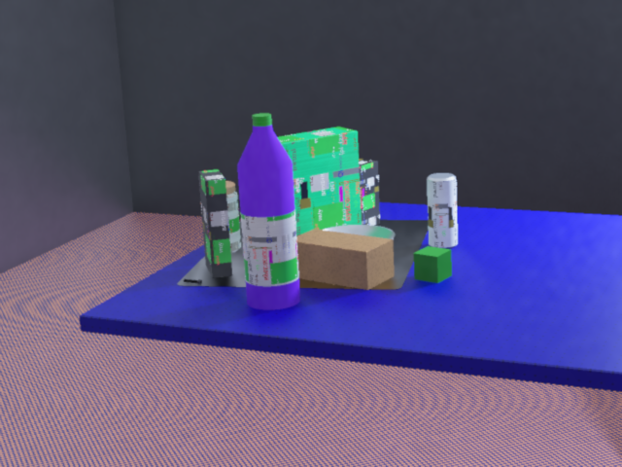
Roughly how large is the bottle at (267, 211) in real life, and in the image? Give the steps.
True size ≈ 31.4 cm
Endpoints: (261, 114), (274, 308)
Apparent size = √((274 - 261)² + (308 - 114)²) = 194 px
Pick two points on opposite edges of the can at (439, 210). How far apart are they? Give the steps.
True size ≈ 5.1 cm
Endpoints: (427, 211), (455, 210)
Apparent size = √((455 - 427)² + (211 - 210)²) = 28 px
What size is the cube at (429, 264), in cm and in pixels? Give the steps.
True size ≈ 6.3 cm
Endpoints: (414, 264), (451, 264)
Apparent size = 451 - 414 = 37 px
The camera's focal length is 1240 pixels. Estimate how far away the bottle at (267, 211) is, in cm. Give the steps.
Distance from the camera = focal length × true size / apparent size = 1240 × 31.4 / 194 = 200.7 cm
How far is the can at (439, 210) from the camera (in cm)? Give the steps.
Distance from the camera = focal length × true size / apparent size = 1240 × 5.1 / 28 = 225.9 cm
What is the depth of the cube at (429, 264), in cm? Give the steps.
Distance from the camera = focal length × true size / apparent size = 1240 × 6.3 / 37 = 211.1 cm
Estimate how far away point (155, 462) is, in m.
3.59
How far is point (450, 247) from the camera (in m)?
2.28
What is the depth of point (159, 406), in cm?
398.5
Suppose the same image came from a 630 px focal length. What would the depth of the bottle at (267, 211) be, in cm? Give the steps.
Distance from the camera = focal length × true size / apparent size = 630 × 31.4 / 194 = 102.0 cm
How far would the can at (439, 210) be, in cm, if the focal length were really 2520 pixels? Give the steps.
Distance from the camera = focal length × true size / apparent size = 2520 × 5.1 / 28 = 459.0 cm
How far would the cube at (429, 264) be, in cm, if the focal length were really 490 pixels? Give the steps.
Distance from the camera = focal length × true size / apparent size = 490 × 6.3 / 37 = 83.4 cm
